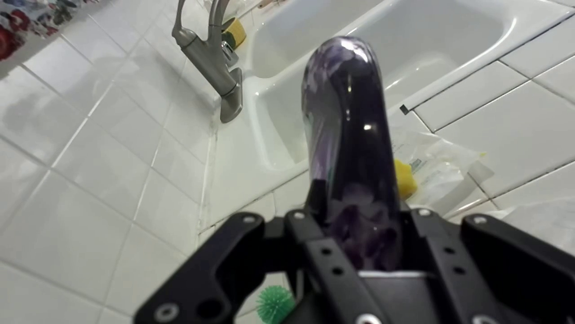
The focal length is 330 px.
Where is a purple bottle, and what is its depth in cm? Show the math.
Position in the image: (342, 89)
Endpoints: (309, 161), (391, 149)
Span in the image = √((391 - 309)² + (161 - 149)²) = 83 px
Real span ≈ 4.1 cm
Distance from the camera = focal length · real span / span in the image = 330 · 4.1 / 83 = 16.3 cm
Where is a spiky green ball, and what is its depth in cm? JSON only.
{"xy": [276, 303], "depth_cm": 31.8}
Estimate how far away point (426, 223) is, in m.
0.123
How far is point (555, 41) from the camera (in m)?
0.371
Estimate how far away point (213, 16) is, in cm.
78.2
